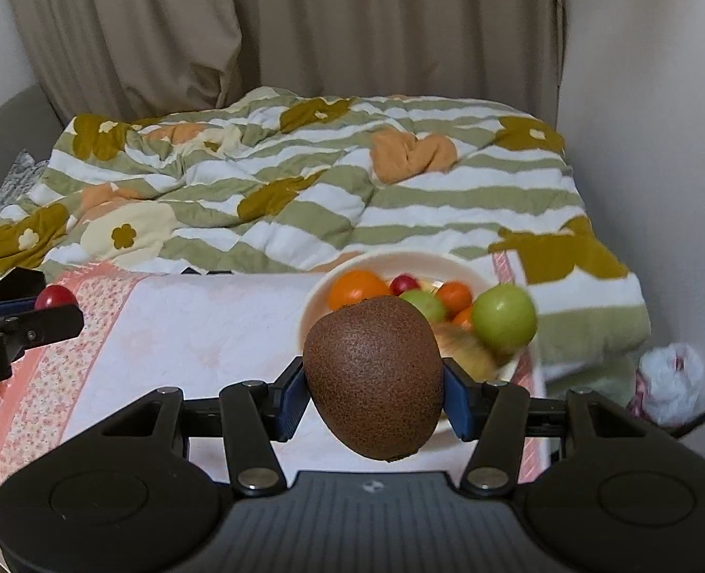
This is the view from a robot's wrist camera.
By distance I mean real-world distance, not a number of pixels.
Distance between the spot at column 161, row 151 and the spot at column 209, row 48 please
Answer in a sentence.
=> The distance from the spot at column 161, row 151 to the spot at column 209, row 48 is 42.8 cm.
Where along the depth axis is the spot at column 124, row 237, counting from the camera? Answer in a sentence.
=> The spot at column 124, row 237 has a depth from the camera of 82.3 cm.
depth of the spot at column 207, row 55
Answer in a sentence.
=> Looking through the camera, the spot at column 207, row 55 is about 113.3 cm away.
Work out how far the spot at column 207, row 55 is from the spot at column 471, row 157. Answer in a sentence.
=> In the real scene, the spot at column 207, row 55 and the spot at column 471, row 157 are separated by 97.4 cm, point to point.
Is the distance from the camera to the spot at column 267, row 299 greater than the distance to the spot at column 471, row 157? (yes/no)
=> no
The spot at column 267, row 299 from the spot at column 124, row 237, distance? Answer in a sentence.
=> As the crow flies, the spot at column 267, row 299 to the spot at column 124, row 237 is 61.8 cm.
